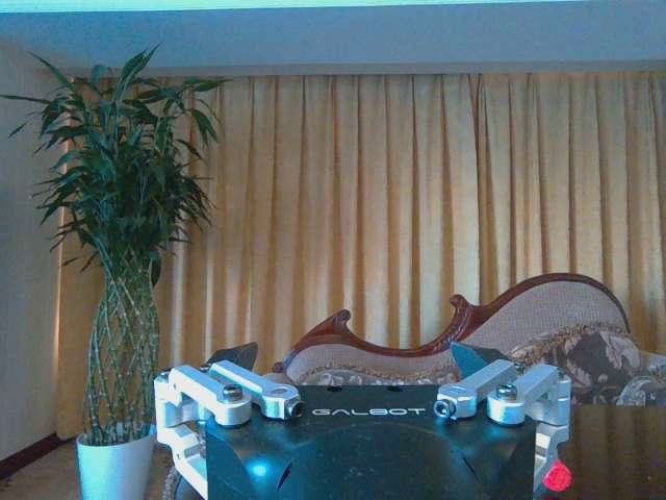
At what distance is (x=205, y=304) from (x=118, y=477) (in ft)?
3.407

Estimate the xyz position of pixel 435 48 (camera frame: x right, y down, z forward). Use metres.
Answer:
(0.544, -1.108, 2.189)

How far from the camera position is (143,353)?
1.926m

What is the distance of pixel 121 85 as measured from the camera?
1822mm

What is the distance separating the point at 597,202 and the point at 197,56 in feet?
8.359

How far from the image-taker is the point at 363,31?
2.025 metres

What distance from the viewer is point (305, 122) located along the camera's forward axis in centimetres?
260.5

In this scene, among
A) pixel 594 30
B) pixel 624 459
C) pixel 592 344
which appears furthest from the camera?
pixel 594 30

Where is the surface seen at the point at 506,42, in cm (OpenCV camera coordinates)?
(89.4, -110.4, 211.1)

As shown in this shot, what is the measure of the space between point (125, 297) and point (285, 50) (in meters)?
1.521

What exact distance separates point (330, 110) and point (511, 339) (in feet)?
5.620

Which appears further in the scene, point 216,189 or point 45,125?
point 216,189

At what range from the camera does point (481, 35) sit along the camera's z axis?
2.054 metres

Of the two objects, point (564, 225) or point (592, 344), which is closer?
point (592, 344)

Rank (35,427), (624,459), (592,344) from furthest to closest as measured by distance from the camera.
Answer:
(35,427) → (592,344) → (624,459)

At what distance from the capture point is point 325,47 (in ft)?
7.151

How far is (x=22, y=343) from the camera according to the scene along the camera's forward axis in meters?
2.275

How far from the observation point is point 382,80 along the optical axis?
2.606 meters

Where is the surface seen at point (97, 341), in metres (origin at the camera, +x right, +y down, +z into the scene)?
(-1.054, 0.384, 1.811)

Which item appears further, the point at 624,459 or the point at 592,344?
the point at 592,344

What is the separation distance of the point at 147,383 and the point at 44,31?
1816 mm

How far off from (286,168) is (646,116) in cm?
229.3

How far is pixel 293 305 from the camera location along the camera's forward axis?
8.330ft
